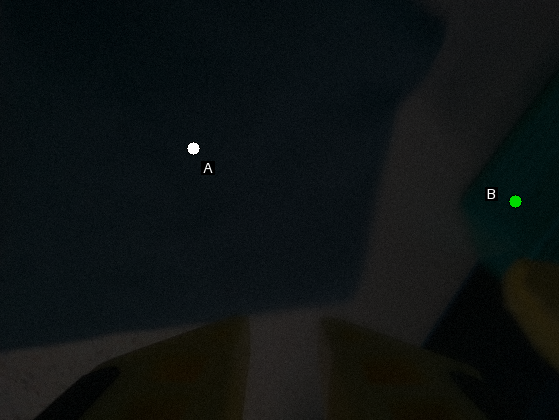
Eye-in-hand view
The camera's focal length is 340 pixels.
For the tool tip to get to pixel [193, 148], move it 4.3 cm to the left, 2.6 cm up and 8.7 cm forward.
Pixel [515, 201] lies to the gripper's right.
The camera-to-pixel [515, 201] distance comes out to 38.6 cm.
